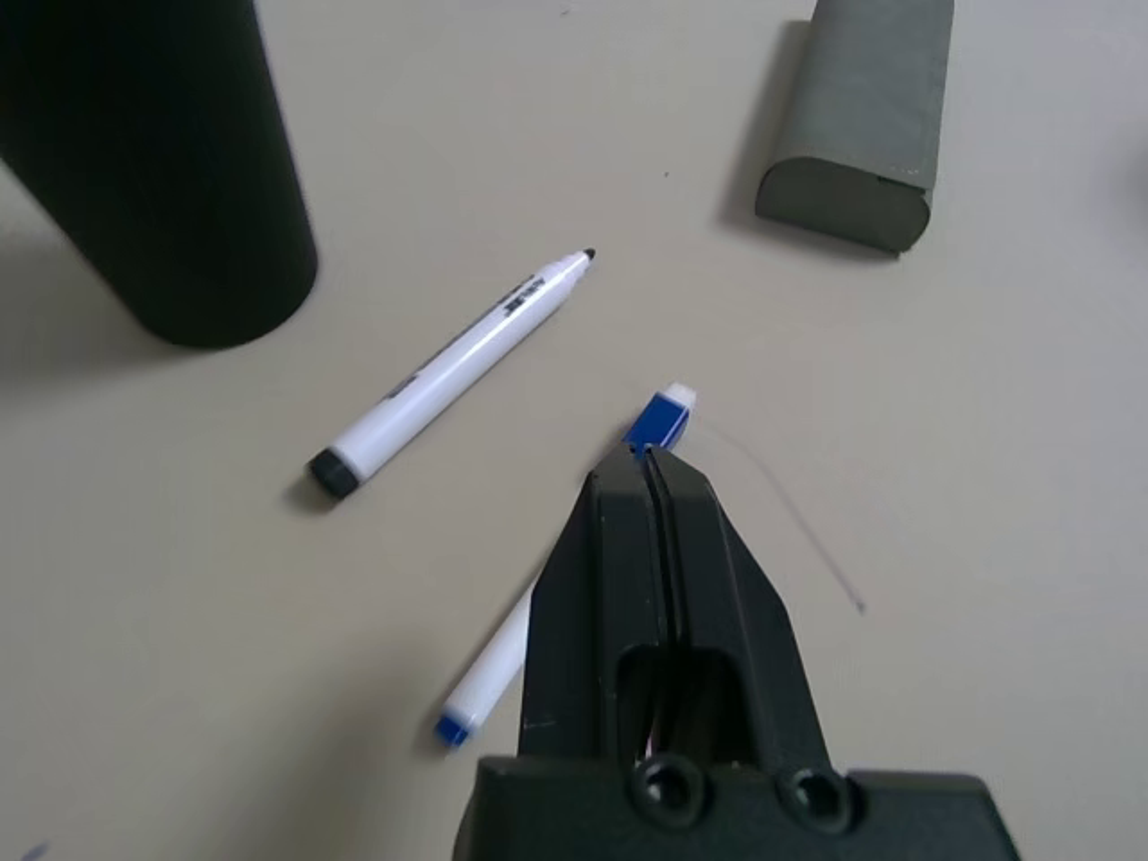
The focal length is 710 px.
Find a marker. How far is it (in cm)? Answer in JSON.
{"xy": [377, 438], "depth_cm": 20.0}
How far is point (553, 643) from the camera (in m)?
0.083
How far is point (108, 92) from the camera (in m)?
0.141
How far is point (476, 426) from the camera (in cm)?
21.7
